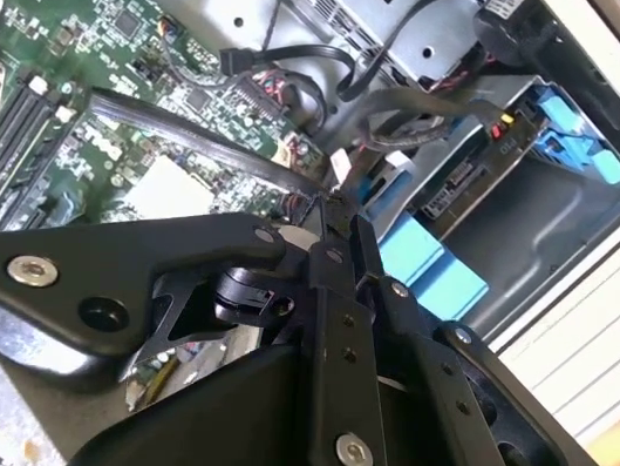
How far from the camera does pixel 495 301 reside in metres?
0.221

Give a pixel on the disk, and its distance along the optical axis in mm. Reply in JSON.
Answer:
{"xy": [462, 187], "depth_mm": 194}

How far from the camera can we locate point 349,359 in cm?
8.3

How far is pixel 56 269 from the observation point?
0.236ft

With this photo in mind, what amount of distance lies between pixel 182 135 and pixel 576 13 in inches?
5.44

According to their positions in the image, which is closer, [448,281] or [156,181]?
[448,281]

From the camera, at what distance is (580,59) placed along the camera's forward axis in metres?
0.178

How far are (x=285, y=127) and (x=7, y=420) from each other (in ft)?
0.874

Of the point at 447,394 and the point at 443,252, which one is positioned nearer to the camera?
the point at 447,394

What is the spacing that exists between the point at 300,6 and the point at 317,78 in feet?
0.146

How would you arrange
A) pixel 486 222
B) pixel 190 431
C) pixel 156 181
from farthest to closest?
pixel 156 181
pixel 486 222
pixel 190 431

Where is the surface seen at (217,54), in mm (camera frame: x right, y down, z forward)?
(-60, -116, 307)

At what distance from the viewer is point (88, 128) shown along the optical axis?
308mm

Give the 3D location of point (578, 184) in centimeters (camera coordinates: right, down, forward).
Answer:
(13.6, -2.4, 23.0)

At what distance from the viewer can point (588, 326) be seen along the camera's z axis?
39.1 centimetres

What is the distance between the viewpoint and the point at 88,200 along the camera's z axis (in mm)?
322

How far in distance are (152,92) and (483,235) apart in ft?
0.733

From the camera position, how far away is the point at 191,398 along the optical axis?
0.225ft
